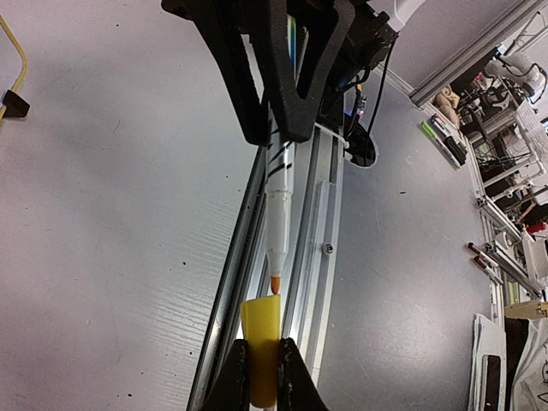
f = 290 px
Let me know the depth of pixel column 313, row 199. Close to 12.6 in.
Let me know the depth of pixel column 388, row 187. Close to 15.7 in.
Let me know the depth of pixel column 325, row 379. Close to 9.3 in.
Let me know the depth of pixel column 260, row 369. Close to 3.3 in.
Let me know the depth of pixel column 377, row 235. Close to 13.6 in.
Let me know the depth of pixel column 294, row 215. Close to 11.8 in.
